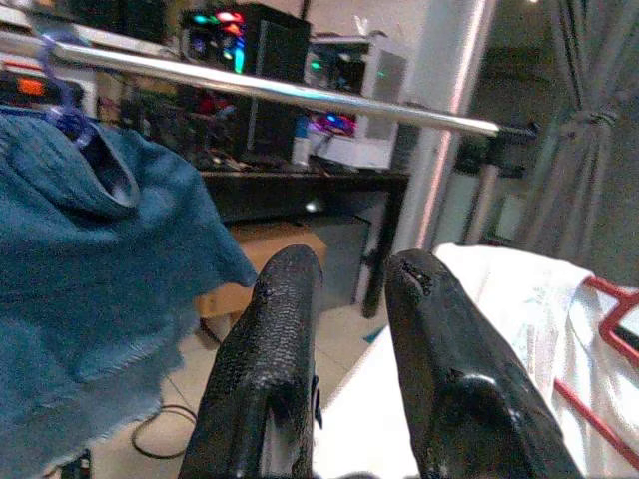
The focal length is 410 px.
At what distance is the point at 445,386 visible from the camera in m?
0.061

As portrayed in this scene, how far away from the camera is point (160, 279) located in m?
0.534

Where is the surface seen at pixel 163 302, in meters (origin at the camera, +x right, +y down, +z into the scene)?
(-0.215, 0.082, 0.544)

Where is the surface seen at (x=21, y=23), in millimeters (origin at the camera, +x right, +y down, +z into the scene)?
(-810, -588, 1083)

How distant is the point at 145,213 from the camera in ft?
1.550

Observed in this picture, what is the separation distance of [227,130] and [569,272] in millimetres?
985

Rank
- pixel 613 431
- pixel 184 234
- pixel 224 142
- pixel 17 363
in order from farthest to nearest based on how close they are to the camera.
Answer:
pixel 224 142, pixel 184 234, pixel 17 363, pixel 613 431

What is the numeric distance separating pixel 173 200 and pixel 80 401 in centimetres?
26.6

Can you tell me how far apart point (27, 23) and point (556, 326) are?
1.424m

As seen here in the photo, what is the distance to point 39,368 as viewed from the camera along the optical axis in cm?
42.3

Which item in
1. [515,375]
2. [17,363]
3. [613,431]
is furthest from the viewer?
[17,363]

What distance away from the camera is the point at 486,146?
0.505 metres

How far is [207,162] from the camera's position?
1074 millimetres

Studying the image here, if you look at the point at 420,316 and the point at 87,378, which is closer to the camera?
the point at 420,316

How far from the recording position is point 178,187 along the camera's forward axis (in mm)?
521

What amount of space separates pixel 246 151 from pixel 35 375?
791mm

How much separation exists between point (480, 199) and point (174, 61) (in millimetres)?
394

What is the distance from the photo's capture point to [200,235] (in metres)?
0.570

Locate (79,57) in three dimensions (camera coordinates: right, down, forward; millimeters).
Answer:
(-234, -177, 386)

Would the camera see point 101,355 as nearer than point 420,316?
No

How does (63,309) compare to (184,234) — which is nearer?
(63,309)

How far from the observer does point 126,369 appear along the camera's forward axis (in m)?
0.521

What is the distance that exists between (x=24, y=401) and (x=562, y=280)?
1.663ft
